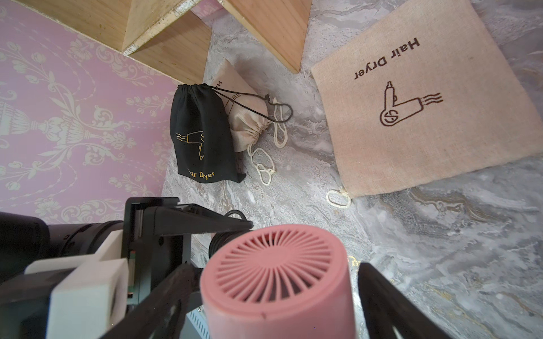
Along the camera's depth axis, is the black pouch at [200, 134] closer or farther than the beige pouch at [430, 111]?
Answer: farther
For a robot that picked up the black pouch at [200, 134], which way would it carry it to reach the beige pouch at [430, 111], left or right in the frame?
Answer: right
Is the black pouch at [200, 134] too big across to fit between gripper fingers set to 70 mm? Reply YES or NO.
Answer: YES
